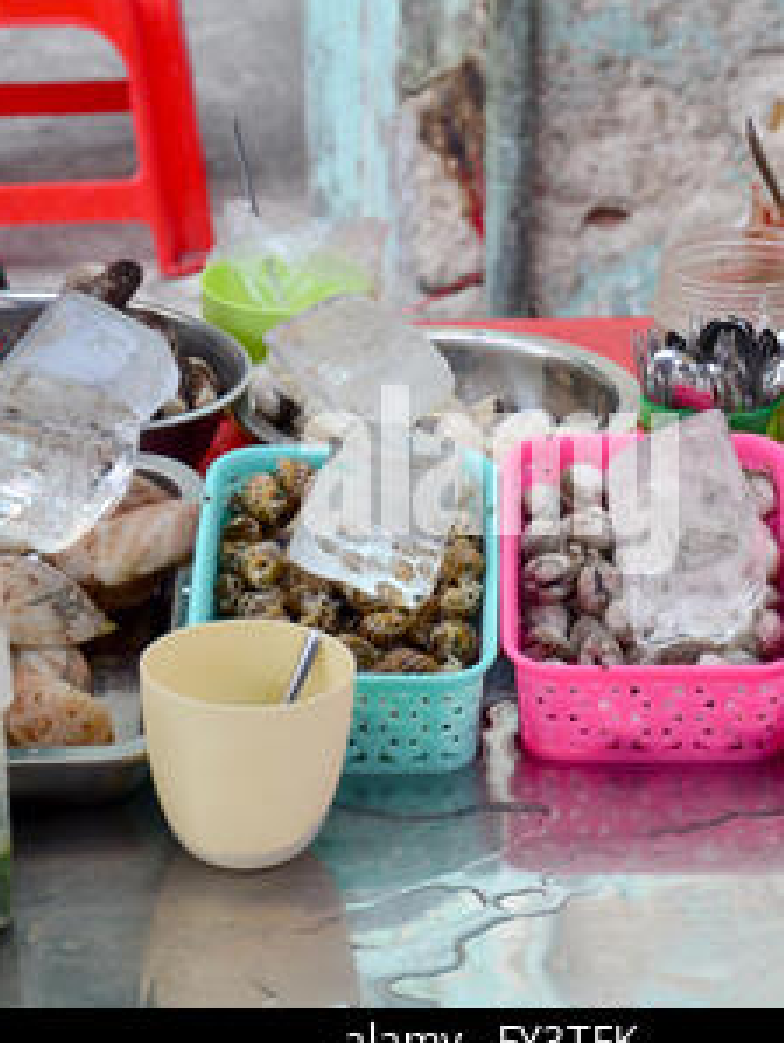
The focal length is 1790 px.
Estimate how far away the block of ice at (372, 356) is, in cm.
171.3
